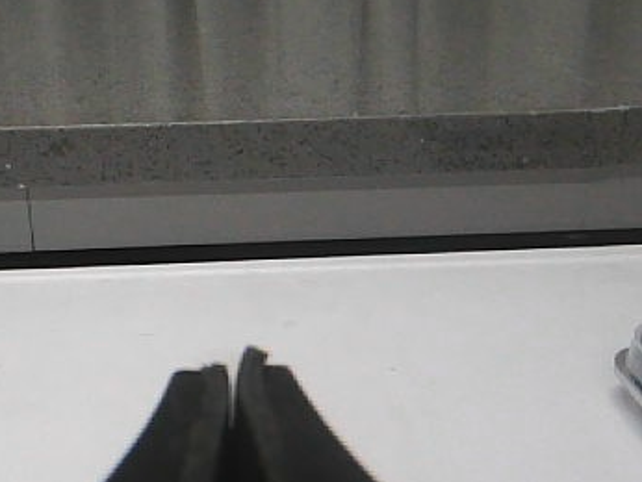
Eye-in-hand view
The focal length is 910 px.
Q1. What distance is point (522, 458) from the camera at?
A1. Depth: 42.1cm.

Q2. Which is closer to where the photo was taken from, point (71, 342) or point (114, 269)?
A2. Closer: point (71, 342)

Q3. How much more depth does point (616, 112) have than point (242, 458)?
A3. The gap is 46.9cm.

